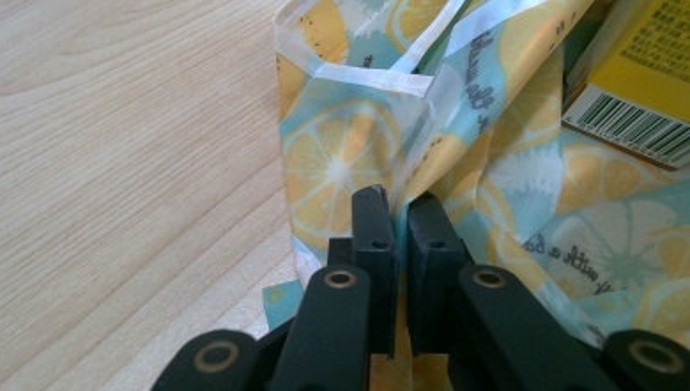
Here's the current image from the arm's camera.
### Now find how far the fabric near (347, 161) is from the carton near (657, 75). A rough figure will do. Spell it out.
Nine centimetres

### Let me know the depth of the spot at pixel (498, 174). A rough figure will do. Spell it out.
Eleven centimetres

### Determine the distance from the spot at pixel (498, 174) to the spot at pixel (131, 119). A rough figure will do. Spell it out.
Thirteen centimetres

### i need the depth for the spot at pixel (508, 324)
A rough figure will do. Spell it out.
Six centimetres

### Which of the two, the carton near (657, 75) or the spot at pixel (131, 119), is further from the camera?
The spot at pixel (131, 119)

